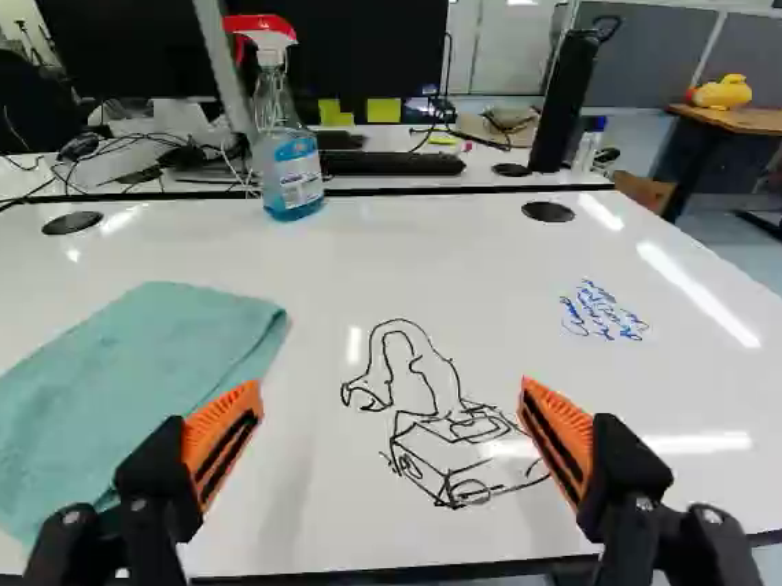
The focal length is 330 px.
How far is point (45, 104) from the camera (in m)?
2.614
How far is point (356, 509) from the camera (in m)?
0.216
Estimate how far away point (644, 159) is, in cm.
204.9
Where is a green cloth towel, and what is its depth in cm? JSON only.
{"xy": [41, 439], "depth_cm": 23.4}
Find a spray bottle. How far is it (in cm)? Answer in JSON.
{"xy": [283, 151], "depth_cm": 49.7}
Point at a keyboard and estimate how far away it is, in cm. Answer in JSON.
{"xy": [338, 162], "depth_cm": 70.9}
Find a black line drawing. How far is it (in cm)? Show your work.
Position in the image: (442, 430)
Edge pixels: (368, 361), (502, 495)
Apparent size = √((502 - 368)² + (495 - 361)²) = 190 px
Real size ≈ 15.4 cm
Depth = focal length · real size / apparent size = 330 · 15.4 / 190 = 26.7 cm
